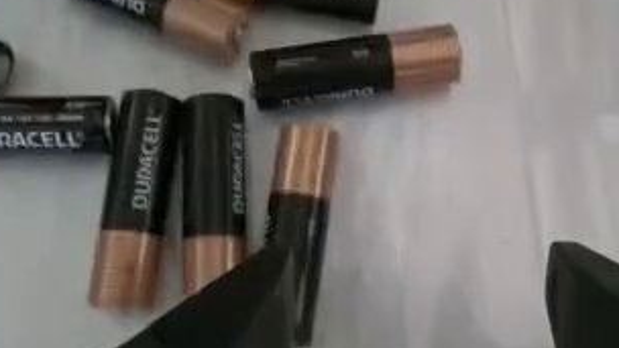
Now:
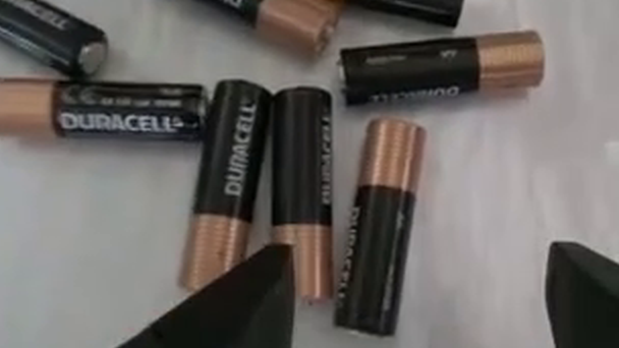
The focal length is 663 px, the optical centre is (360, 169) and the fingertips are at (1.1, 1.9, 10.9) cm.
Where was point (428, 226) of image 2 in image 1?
[348, 232]
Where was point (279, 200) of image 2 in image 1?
[190, 212]
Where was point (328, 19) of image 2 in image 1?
[238, 21]
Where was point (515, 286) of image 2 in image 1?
[429, 292]
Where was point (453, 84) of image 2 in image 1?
[366, 84]
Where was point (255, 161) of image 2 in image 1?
[165, 173]
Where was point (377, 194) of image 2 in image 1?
[289, 202]
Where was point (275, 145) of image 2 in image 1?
[186, 155]
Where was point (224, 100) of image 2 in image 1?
[131, 111]
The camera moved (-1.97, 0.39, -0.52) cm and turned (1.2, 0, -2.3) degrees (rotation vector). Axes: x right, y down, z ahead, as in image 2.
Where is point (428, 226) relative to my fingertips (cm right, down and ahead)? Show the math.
Match in image 1: (348, 232)
Lens distortion: small
With the camera's turn undone = (348, 232) rotated by (-1.2, 0, 2.3) degrees = (345, 246)
Parallax in x = 345 - 428 = -83 px
Pixels from centre = 345 - 360 = -15 px
Depth = (focal length × move right - pixels from centre × move ahead) / parallax = (663 × (-1.97) - (-15) × (-0.52)) / (-83) = (-1306.11 - 7.8) / (-83) = -1313.91 / (-83) = 15.8 cm
Right of the camera = (x - centre x) × depth / focal length = (428 - 360) × 15.8 / 663 = 1.6 cm
Down from the camera = (y - centre y) × depth / focal length = (226 - 169) × 15.8 / 663 = 1.4 cm
Offset = (right, down, depth) - fingertips = (1.6, 1.4, 15.8) - (1.1, 1.9, 10.9) = (0.5, -0.5, 4.9) cm
Between the fingers? no
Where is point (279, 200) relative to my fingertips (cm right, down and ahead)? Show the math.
Match in image 1: (190, 212)
Lens distortion: small
With the camera's turn undone = (190, 212) rotated by (-1.2, 0, 2.3) degrees = (188, 219)
Parallax in x = 188 - 279 = -91 px
Pixels from centre = 188 - 360 = -172 px
Depth = (focal length × move right - pixels from centre × move ahead) / parallax = (663 × (-1.97) - (-172) × (-0.52)) / (-91) = (-1306.11 - 89.44) / (-91) = -1395.55 / (-91) = 15.3 cm
Right of the camera = (x - centre x) × depth / focal length = (279 - 360) × 15.3 / 663 = -1.9 cm
Down from the camera = (y - centre y) × depth / focal length = (200 - 169) × 15.3 / 663 = 0.7 cm
Offset = (right, down, depth) - fingertips = (-1.9, 0.7, 15.3) - (1.1, 1.9, 10.9) = (-3.0, -1.2, 4.4) cm
Between the fingers? no
